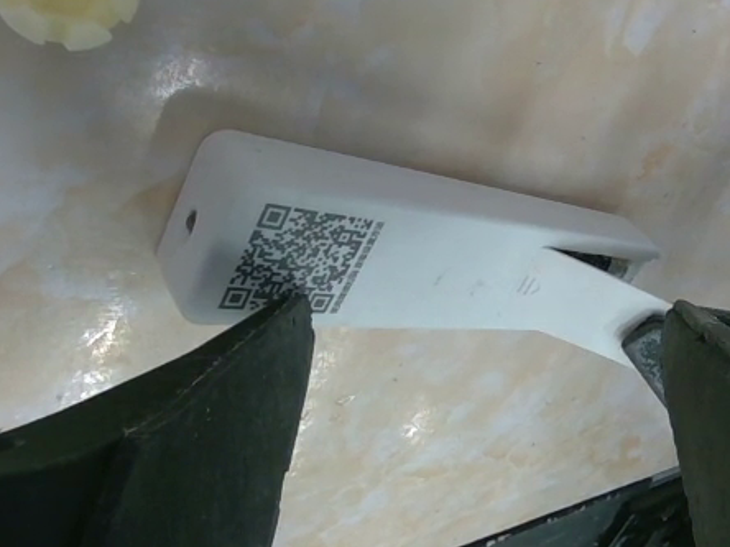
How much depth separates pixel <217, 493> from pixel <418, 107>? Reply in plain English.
Pixel <418, 107> is farther by 5.7 cm.
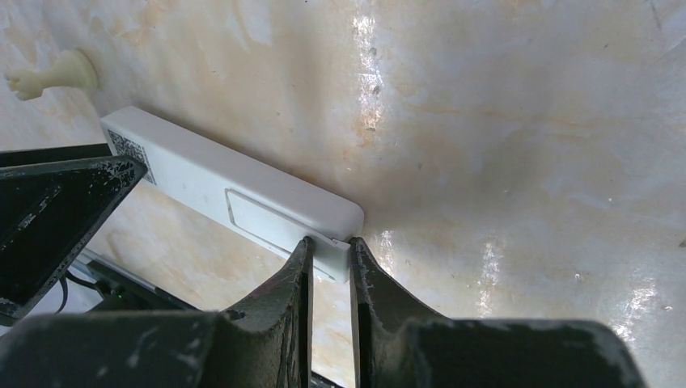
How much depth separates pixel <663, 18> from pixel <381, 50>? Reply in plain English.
Pixel <381, 50> is farther by 3.5 cm.
